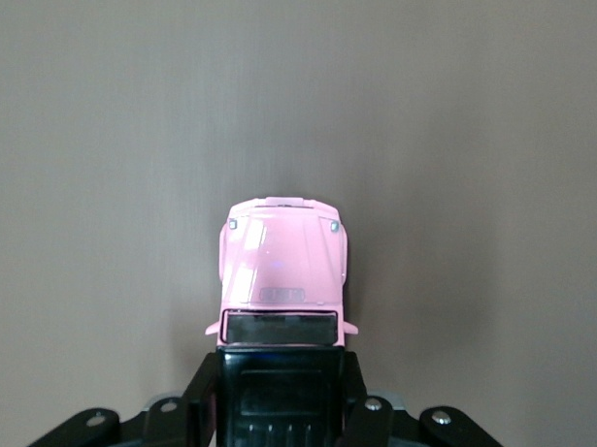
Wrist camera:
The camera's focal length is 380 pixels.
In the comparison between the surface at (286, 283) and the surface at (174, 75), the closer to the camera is the surface at (286, 283).
